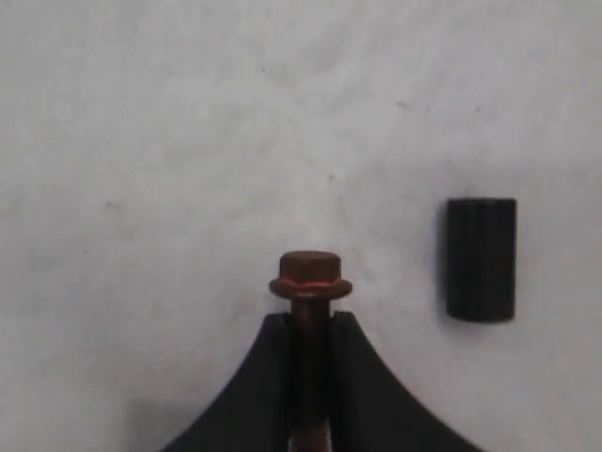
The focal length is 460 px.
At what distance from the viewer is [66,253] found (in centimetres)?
13.5

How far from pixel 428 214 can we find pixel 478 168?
2.2cm

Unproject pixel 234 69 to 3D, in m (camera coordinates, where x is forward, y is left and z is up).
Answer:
(0.135, 0.022, 0.040)

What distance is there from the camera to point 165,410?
0.470 feet

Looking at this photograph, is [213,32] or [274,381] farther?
[213,32]

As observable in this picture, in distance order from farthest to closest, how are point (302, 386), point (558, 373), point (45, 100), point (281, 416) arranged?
point (558, 373), point (45, 100), point (302, 386), point (281, 416)

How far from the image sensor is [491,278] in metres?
0.134

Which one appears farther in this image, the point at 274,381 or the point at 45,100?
the point at 45,100

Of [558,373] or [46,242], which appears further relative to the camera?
[558,373]

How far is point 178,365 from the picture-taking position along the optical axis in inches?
5.60

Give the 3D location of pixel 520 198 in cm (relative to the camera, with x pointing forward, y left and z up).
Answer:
(15.0, -6.8, 0.3)

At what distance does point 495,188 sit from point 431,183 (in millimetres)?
21

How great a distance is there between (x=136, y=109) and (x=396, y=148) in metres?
0.078

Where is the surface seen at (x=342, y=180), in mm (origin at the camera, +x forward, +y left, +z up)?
(143, -10, 8)

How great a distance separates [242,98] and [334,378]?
83 millimetres

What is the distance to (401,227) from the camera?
146 mm

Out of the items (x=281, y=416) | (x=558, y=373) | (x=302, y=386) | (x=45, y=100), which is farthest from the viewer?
(x=558, y=373)

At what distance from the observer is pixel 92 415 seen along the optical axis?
0.462 feet

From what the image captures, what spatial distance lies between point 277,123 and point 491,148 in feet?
0.224

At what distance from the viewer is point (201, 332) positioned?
142 mm

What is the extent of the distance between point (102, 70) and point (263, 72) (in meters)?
0.045

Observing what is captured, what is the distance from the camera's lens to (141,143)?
134 millimetres

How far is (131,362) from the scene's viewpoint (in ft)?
0.461
